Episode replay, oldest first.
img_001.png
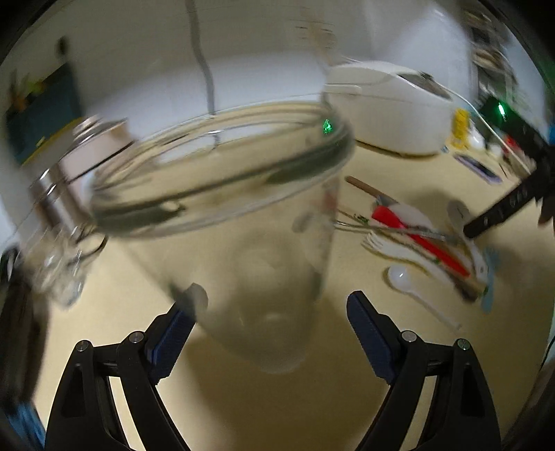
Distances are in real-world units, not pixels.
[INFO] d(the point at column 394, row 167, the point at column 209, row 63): 18.3 in
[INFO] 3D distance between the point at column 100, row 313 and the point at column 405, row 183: 18.9 in
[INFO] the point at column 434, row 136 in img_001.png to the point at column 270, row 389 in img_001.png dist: 19.0 in
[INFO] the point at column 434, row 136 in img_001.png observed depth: 11.9 in
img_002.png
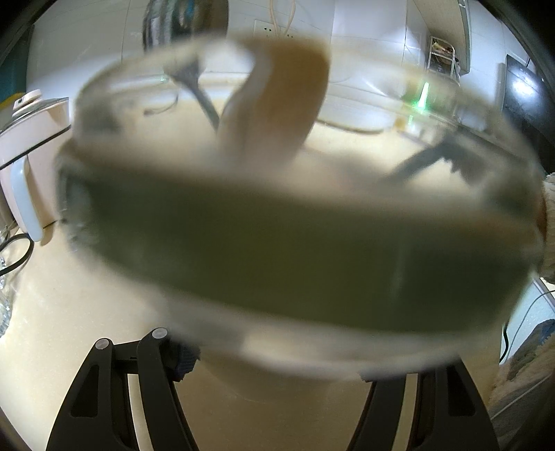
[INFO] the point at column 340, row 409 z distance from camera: 3.8 in
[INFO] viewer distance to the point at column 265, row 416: 3.7 in
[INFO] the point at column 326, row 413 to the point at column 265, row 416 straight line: 1.5 in
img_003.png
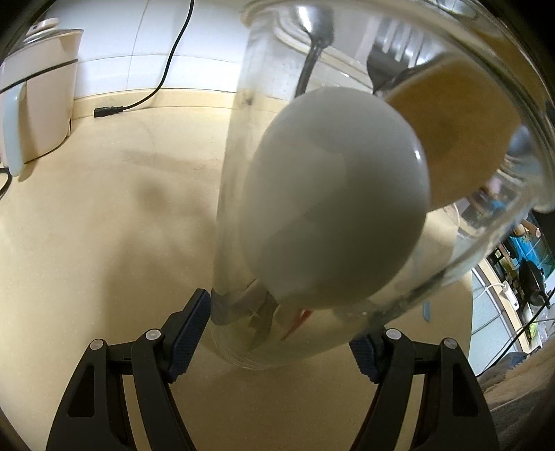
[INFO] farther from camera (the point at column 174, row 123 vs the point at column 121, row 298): The point at column 174, row 123
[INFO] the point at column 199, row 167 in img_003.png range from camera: 9.4 in
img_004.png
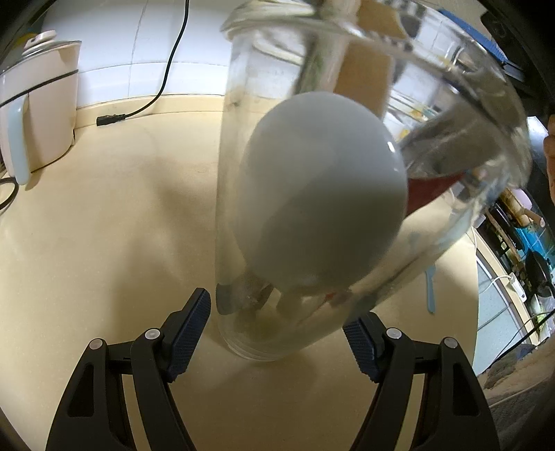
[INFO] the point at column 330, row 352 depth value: 5.2 in
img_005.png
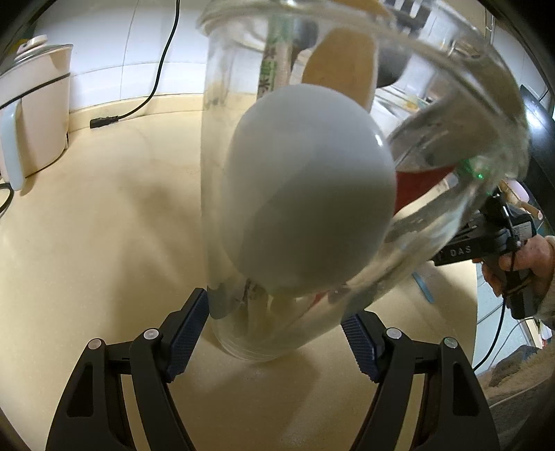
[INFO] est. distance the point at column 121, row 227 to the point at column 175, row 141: 7.7 in
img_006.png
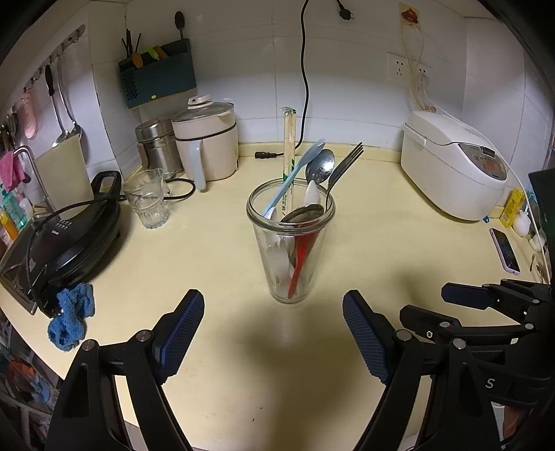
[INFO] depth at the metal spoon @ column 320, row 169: 8.3 in
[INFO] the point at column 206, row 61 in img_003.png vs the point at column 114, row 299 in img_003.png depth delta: 9.3 in
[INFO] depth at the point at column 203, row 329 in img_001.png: 6.6 in
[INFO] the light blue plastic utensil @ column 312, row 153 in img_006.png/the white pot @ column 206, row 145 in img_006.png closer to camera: The light blue plastic utensil
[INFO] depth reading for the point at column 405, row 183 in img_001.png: 11.8 in
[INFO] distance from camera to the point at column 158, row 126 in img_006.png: 18.0 in
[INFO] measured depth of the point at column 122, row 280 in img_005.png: 5.0 in
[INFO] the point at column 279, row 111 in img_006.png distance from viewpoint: 21.6 in
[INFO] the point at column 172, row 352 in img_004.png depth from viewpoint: 2.5 in
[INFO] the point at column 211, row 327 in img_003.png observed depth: 4.9 in
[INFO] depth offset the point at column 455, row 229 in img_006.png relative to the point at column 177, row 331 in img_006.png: 11.4 in
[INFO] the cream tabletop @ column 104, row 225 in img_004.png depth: 5.9 in
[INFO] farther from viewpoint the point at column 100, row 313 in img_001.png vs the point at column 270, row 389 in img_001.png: The point at column 100, row 313 in img_001.png
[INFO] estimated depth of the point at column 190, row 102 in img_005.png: 15.9 in
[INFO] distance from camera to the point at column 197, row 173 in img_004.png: 9.5 in
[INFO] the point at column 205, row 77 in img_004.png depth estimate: 15.0 in
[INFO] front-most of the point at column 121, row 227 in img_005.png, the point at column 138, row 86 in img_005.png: The point at column 121, row 227 in img_005.png
